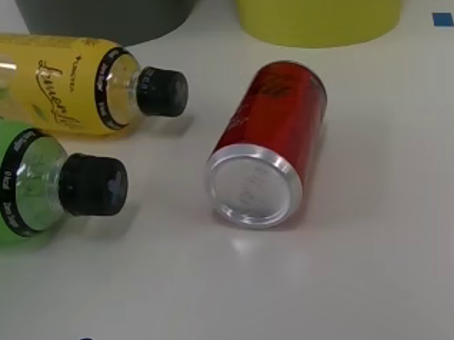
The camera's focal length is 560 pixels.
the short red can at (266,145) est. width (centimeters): 5.1
